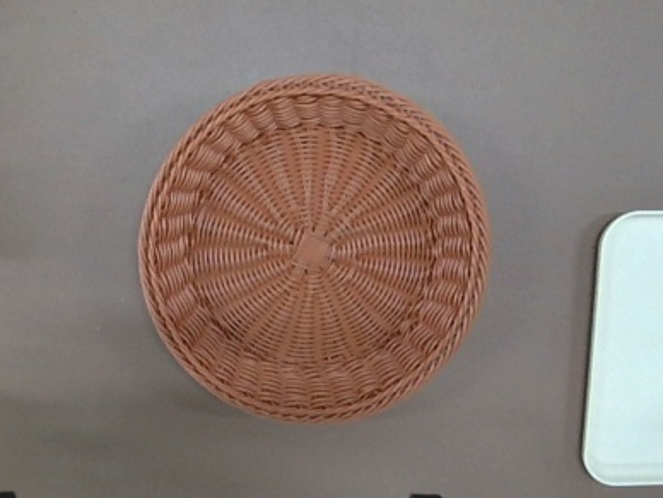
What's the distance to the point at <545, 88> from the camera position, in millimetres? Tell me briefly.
The z-distance from the camera to the point at <545, 88> is 620 millimetres.
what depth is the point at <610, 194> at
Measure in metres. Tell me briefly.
The depth of the point at <610, 194> is 0.637 metres.
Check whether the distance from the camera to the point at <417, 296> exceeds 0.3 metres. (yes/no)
yes
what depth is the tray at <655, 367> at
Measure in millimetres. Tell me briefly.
Relative to the camera, the tray at <655, 367> sits at a depth of 657 millimetres.
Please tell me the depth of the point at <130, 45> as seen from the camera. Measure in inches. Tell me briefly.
From the lens, the point at <130, 45> is about 22.8 inches away.
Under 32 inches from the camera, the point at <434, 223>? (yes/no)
yes
